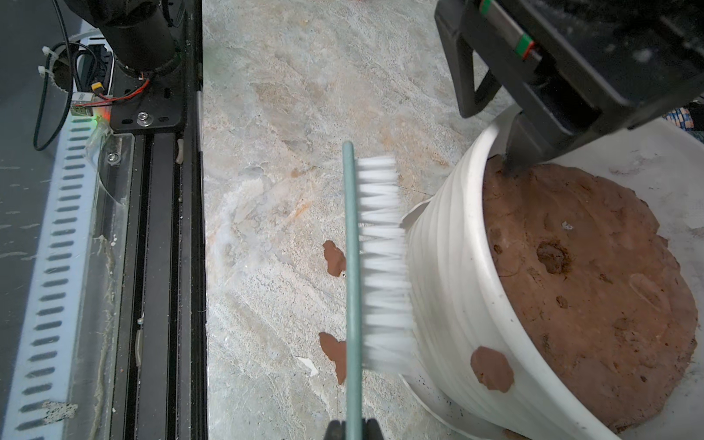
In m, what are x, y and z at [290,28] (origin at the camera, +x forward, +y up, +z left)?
(0.338, 0.210, 0.072)

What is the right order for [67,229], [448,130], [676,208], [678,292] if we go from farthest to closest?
1. [448,130]
2. [67,229]
3. [676,208]
4. [678,292]

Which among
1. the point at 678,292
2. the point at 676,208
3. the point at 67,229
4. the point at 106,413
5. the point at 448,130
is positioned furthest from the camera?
the point at 448,130

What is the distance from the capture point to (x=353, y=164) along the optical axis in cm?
10.5

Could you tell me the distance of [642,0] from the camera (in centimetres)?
9.2

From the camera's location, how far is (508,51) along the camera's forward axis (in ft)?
0.413

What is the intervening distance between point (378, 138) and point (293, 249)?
5.74 inches

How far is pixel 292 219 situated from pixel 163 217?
0.118 meters

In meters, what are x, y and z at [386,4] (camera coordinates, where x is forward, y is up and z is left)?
(0.366, 0.255, -0.043)

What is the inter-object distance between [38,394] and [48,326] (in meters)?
0.046

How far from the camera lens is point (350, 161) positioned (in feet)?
0.346

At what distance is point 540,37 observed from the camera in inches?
4.17

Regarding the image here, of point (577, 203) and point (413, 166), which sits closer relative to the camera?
point (577, 203)

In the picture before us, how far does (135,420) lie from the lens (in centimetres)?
22.9

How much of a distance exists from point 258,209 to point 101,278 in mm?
142

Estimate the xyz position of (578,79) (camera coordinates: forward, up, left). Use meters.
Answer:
(0.104, 0.047, -0.080)

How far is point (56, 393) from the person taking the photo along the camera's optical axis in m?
0.225

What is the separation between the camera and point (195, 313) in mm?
255

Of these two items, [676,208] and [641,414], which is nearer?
[641,414]

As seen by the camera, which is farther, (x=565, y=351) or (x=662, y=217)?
(x=662, y=217)

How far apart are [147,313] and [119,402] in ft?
0.207

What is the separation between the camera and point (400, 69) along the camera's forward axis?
348 millimetres

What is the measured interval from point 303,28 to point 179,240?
0.863 feet
